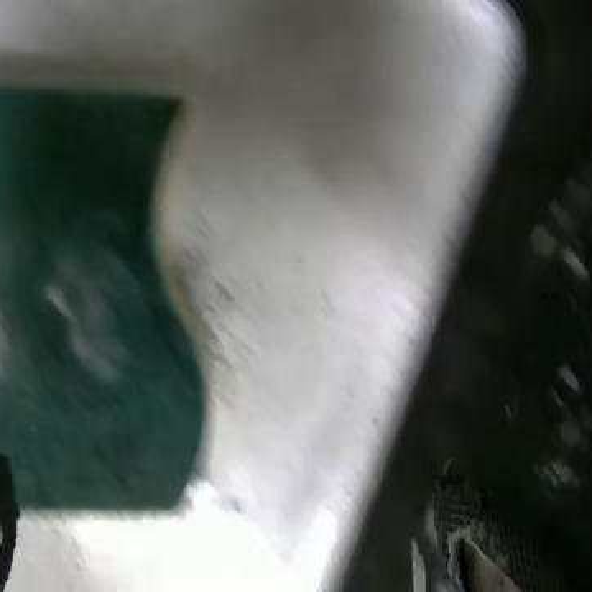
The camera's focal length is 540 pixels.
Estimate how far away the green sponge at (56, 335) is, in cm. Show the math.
Physical span ≈ 11.1 cm
Edges: (31, 89), (75, 508)
Apparent span = √((75 - 31)² + (508 - 89)²) = 421 px
Depth = focal length · physical span / apparent span = 540 · 11.1 / 421 = 14.2 cm
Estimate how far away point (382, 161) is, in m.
0.16
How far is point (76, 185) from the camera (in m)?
0.13
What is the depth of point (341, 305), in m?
0.17
